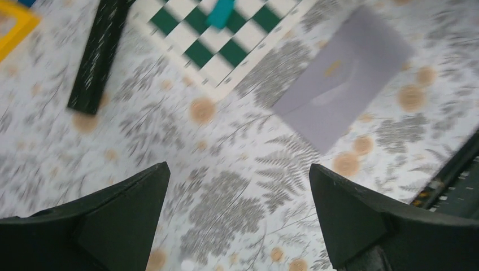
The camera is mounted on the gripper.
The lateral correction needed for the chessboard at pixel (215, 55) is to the left.
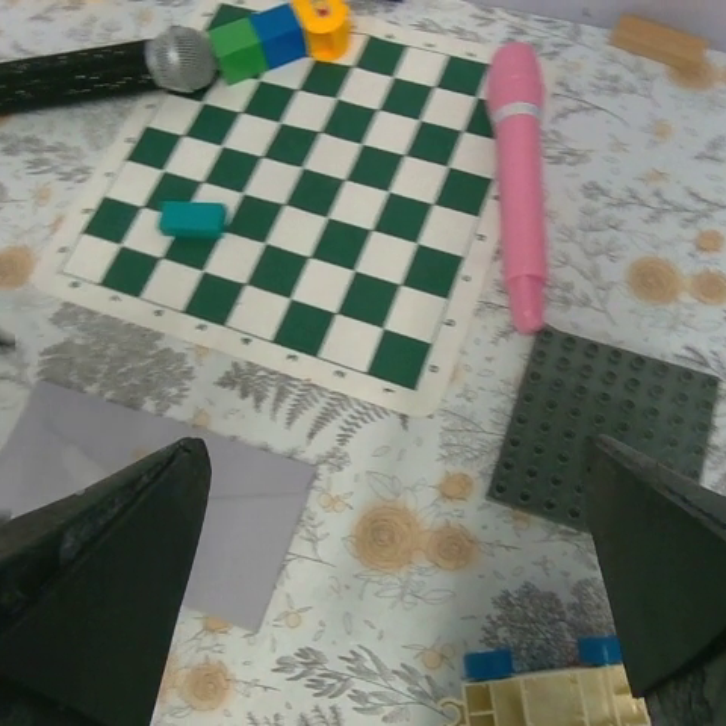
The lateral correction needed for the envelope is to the left.
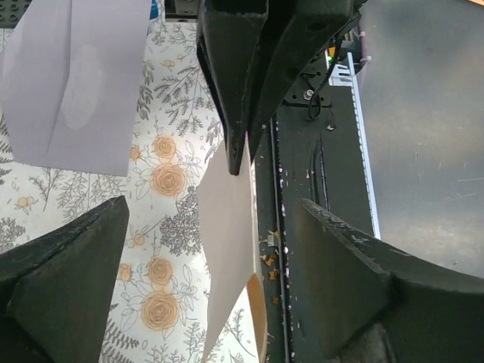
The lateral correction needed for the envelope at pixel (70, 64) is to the left.
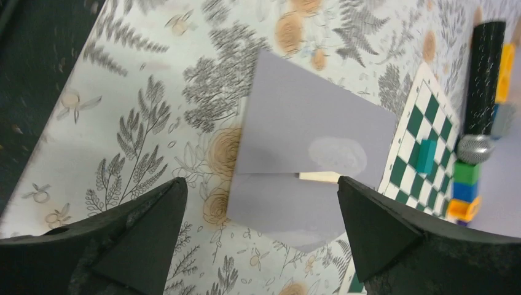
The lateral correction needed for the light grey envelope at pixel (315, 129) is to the right.
